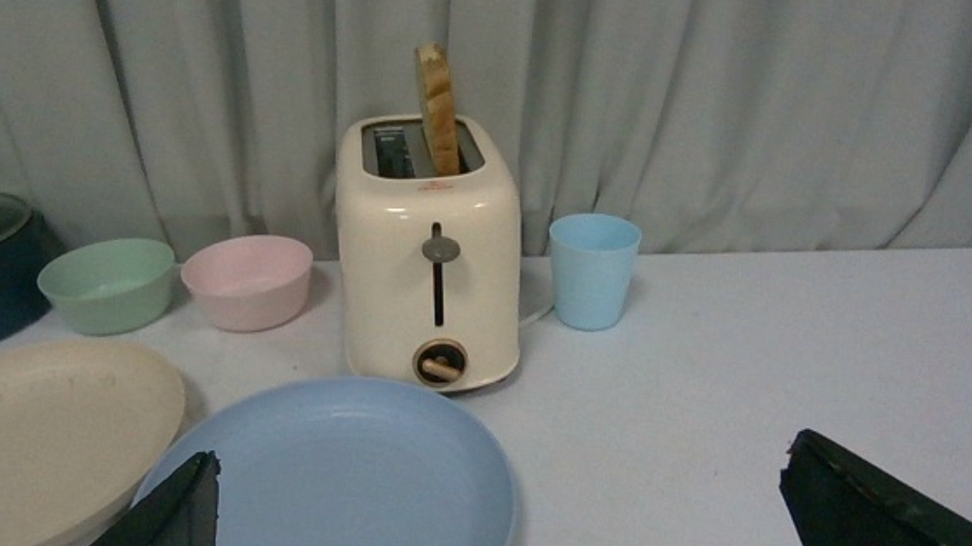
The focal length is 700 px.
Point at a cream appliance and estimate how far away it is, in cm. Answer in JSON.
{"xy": [428, 240], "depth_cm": 44.1}
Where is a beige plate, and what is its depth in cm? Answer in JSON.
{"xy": [7, 456], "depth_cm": 47.3}
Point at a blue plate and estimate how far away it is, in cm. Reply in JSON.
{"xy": [367, 492], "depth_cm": 43.6}
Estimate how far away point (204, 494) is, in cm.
9.3
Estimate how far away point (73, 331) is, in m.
0.61
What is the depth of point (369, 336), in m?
0.49
